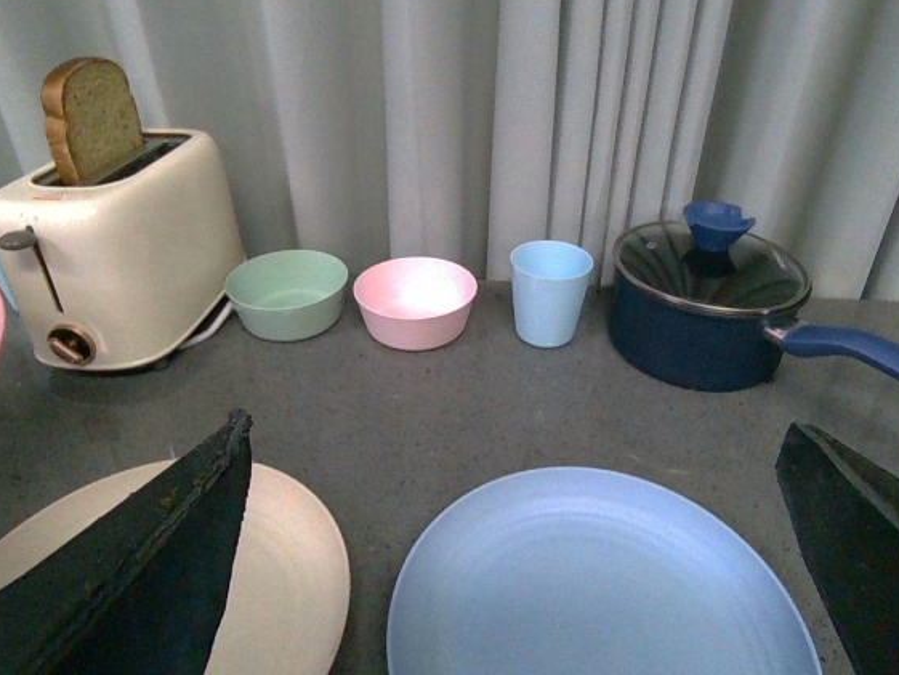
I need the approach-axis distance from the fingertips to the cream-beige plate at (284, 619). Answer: 14.0 cm
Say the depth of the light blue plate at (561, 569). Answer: 38.9 cm
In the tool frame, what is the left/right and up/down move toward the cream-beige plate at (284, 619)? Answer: Left 10.5 cm and down 26.2 cm
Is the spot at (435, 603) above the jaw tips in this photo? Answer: No
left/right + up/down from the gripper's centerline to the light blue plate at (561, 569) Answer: Right 5.5 cm and down 26.9 cm
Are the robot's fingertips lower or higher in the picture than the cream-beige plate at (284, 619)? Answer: Higher
